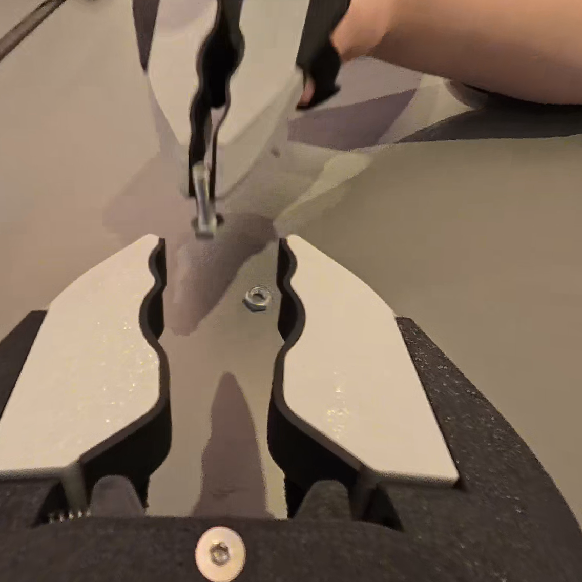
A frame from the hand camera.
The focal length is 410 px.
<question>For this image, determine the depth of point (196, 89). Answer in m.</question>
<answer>~0.153 m</answer>
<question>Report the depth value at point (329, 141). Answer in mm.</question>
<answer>~321 mm</answer>
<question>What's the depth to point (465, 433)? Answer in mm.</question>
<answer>~76 mm</answer>
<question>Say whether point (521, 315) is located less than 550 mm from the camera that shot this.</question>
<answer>yep</answer>
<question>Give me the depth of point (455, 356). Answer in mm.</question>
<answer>~239 mm</answer>
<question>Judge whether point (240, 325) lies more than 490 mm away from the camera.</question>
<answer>nope</answer>
